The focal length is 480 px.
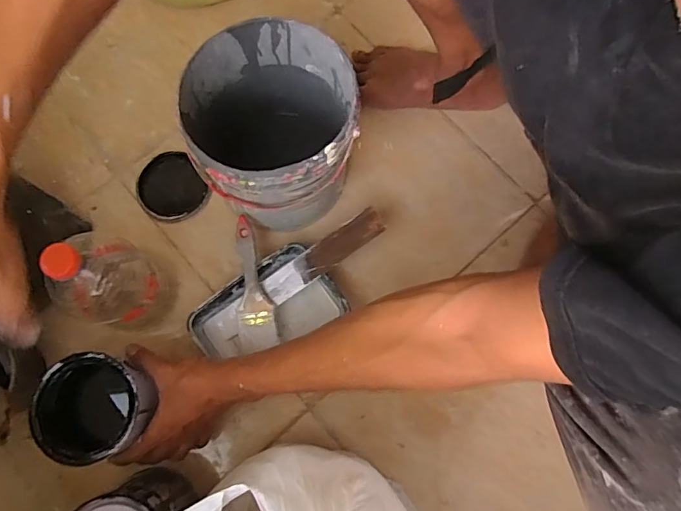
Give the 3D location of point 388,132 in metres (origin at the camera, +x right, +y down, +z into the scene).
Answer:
(0.065, -0.169, 0.664)

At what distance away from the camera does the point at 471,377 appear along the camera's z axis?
34.5cm

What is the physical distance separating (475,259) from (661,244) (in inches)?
14.62

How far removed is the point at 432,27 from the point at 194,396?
1.535 feet

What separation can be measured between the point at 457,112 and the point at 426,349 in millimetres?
424

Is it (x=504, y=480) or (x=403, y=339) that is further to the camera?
(x=504, y=480)

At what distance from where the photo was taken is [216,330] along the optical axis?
23.48 inches

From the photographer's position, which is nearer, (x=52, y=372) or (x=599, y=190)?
(x=599, y=190)

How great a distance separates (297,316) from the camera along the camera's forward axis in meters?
0.61

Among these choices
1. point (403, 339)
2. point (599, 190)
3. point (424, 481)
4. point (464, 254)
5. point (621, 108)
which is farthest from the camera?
point (464, 254)

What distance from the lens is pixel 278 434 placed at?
58.1cm

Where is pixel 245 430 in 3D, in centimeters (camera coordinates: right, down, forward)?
(-11.6, 21.3, 58.3)

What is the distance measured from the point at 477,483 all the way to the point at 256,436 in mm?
268

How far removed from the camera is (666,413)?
10.29 inches

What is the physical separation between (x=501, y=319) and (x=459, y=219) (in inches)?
13.61

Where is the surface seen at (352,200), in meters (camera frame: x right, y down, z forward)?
(0.015, -0.073, 0.648)

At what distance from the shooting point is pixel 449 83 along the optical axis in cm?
52.0

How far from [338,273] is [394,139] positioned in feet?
0.66

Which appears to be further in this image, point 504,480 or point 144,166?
point 144,166

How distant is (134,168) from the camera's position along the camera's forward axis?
25.63 inches

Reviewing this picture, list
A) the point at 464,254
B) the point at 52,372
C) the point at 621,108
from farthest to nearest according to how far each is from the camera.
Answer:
1. the point at 464,254
2. the point at 52,372
3. the point at 621,108

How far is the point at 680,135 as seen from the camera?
0.25 metres

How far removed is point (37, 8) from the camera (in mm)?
255
